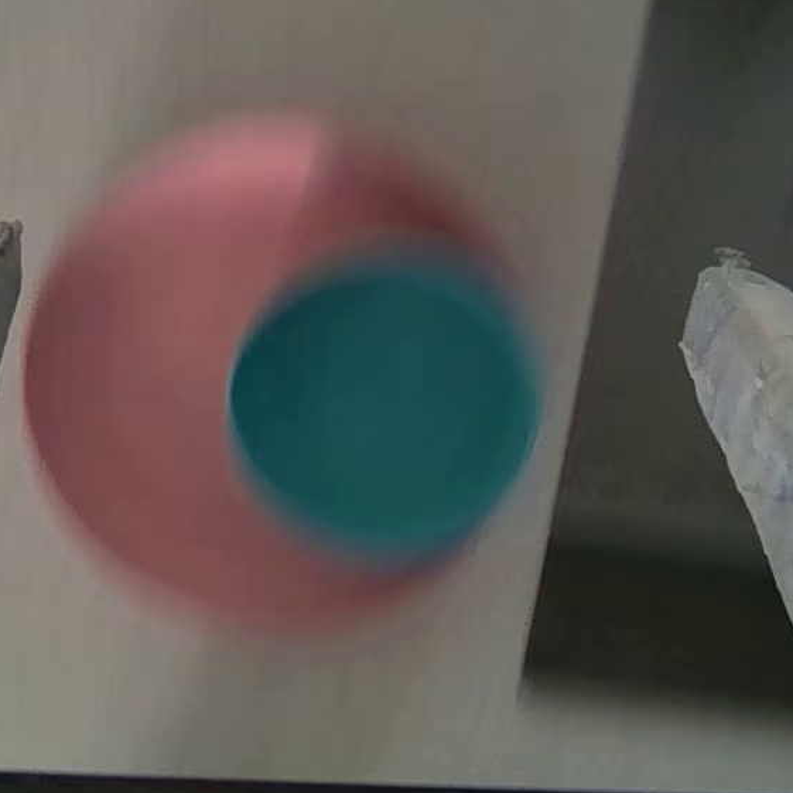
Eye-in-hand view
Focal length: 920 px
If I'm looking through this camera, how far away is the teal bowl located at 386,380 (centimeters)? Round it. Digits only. 36
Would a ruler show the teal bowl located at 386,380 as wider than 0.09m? yes
